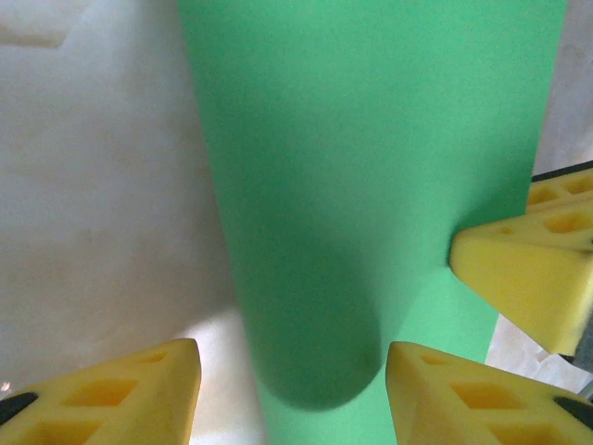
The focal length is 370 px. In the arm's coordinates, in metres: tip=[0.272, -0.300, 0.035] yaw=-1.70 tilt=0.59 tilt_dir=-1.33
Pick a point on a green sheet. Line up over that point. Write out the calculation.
Green sheet: pixel (372, 125)
Going straight down, the gripper lands at: (282, 348)
Offset right in the image ≈ 0.021 m
Offset up in the image ≈ 0.057 m
Image right, in the arm's axes = (cos(yaw), sin(yaw)) = (cos(-1.70), sin(-1.70)) = (-0.129, -0.992)
Image up, in the arm's axes = (-sin(yaw), cos(yaw)) = (0.992, -0.129)
Move = offset right × image right + offset up × image up = 0.021 × (-0.129, -0.992) + 0.057 × (0.992, -0.129) = (0.054, -0.028) m
Target = tip + move = (0.272, -0.300) + (0.054, -0.028) = (0.326, -0.328) m
Distance to move = √(0.054² + (-0.028)²) = 0.061 m
Lined up before the move (within 0.02 m)? 0.061 ≥ 0.02, so no
